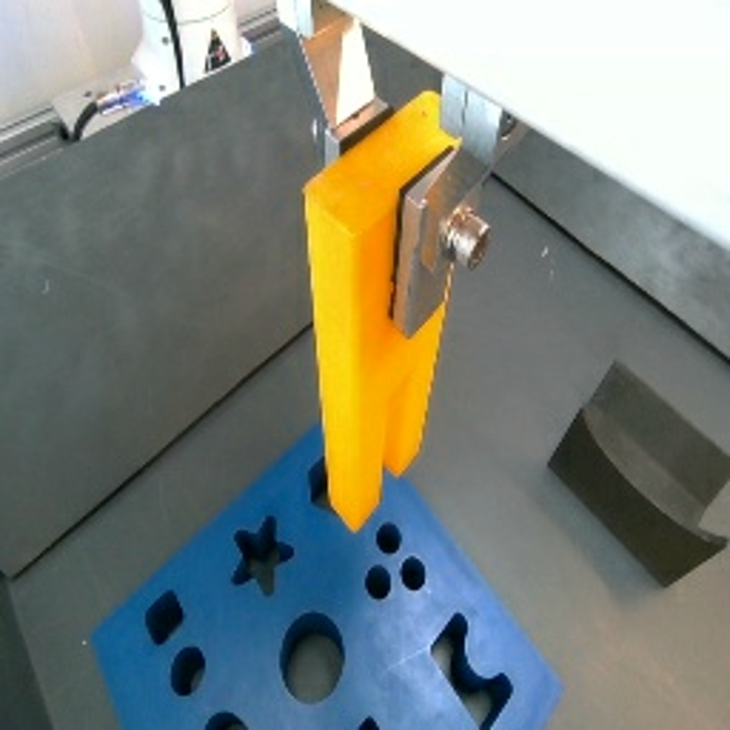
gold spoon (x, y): not in frame
